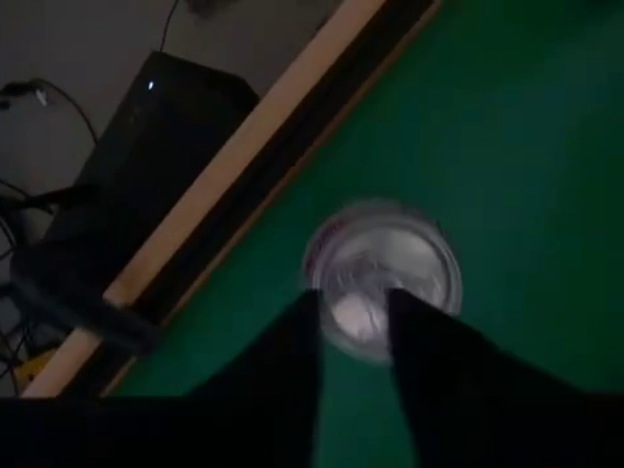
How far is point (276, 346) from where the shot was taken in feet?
0.240

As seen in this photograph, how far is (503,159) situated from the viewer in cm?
24.8

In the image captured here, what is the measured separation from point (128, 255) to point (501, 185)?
0.238 meters

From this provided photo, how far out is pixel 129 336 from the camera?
261mm

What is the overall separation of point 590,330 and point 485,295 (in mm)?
69

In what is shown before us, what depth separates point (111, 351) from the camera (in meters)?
0.272

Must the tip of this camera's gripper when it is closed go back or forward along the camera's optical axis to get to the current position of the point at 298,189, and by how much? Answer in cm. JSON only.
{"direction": "forward", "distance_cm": 14.9}

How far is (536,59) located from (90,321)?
30.2cm

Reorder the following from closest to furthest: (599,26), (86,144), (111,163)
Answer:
(599,26)
(111,163)
(86,144)

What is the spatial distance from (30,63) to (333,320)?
1448 millimetres

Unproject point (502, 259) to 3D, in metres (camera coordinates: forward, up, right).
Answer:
(0.255, -0.016, 0.117)

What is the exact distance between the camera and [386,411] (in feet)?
0.893

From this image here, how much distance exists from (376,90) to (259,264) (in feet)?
0.417

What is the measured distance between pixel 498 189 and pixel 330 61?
0.123 metres

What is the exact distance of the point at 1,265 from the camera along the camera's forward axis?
130.0cm

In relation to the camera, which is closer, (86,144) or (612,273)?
(612,273)

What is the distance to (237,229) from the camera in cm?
26.0

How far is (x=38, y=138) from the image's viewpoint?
1241mm

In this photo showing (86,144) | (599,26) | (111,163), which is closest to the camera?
(599,26)

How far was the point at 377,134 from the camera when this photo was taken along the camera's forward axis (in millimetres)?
251

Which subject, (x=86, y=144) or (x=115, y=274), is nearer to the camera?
(x=115, y=274)

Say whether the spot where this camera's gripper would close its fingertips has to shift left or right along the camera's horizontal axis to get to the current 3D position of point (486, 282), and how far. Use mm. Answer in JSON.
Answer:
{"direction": "right", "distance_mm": 96}

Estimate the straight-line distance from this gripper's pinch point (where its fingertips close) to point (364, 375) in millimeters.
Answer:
177

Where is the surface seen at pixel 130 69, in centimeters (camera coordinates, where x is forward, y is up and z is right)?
(119.6, 46.5, -51.3)

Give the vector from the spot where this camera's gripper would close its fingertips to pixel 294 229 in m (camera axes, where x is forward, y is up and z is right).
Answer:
(0.153, 0.023, -0.023)

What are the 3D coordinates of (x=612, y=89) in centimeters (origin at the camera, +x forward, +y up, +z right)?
(23.9, 8.4, 17.4)

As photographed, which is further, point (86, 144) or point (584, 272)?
point (86, 144)
